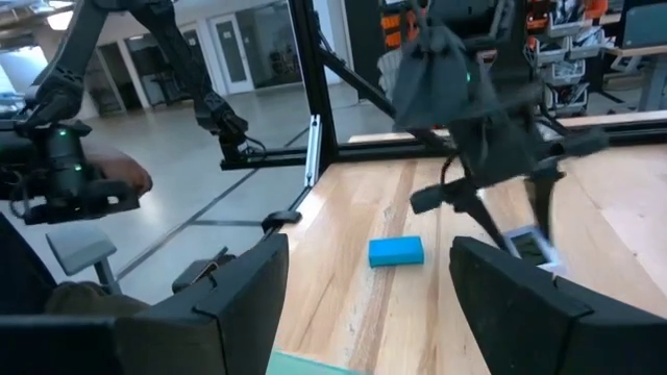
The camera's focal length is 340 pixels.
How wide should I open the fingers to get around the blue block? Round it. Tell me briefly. Somewhere near 3 centimeters.
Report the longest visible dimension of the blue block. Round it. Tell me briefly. It measures roughly 6 centimeters.
